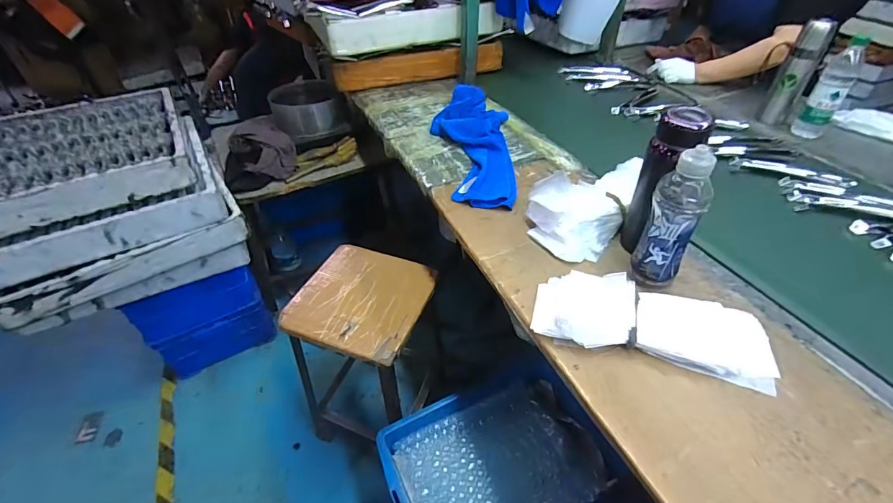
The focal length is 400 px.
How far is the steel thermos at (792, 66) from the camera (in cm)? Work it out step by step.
Edge pixels: (826, 19), (765, 124)
Actual size parallel to the image plane ≈ 30.3 cm
Apparent size = √((826 - 765)² + (124 - 19)²) = 121 px
Depth = focal length × actual size / apparent size = 400 × 30.3 / 121 = 100.2 cm
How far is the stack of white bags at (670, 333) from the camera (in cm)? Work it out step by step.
Edge pixels: (536, 292), (773, 354)
Actual size parallel to the image plane ≈ 34.4 cm
Apparent size = √((773 - 536)² + (354 - 292)²) = 245 px
Depth = focal length × actual size / apparent size = 400 × 34.4 / 245 = 56.2 cm
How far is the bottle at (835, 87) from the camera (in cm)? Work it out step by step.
Edge pixels: (862, 36), (801, 137)
Actual size parallel to the image plane ≈ 27.7 cm
Apparent size = √((862 - 801)² + (137 - 36)²) = 118 px
Depth = focal length × actual size / apparent size = 400 × 27.7 / 118 = 93.9 cm
